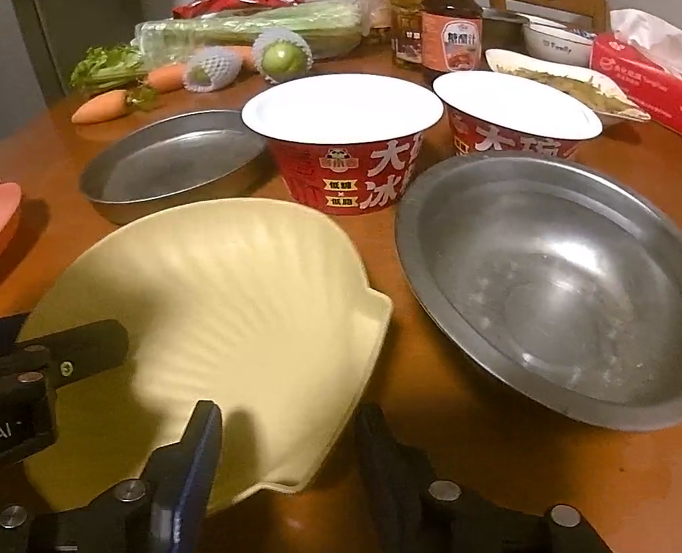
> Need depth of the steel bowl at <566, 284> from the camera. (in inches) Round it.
It's about 7 inches away.
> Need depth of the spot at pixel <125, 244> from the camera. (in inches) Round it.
It's about 7 inches away.
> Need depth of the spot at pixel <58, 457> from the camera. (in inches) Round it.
It's about 4 inches away.
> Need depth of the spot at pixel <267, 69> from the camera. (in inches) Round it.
It's about 15 inches away.
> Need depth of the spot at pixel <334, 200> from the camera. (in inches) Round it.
It's about 8 inches away.
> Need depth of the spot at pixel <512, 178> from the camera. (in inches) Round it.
It's about 7 inches away.
